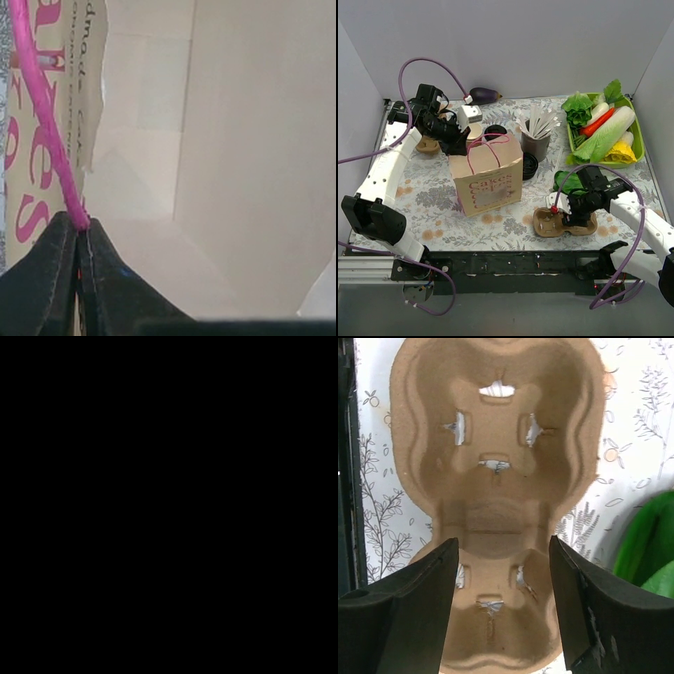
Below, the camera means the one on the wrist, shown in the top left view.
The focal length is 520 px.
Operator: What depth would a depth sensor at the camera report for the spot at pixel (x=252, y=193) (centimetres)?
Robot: 27.5 cm
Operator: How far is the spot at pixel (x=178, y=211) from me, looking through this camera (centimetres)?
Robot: 36.6 cm
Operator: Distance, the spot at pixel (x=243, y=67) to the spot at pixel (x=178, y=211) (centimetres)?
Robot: 12.1 cm
